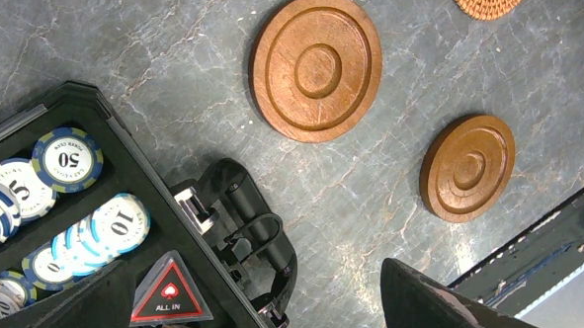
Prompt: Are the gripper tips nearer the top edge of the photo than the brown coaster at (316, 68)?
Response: no

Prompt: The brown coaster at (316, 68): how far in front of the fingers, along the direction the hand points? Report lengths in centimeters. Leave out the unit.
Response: 21.3

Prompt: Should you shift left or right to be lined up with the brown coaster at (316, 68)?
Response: right

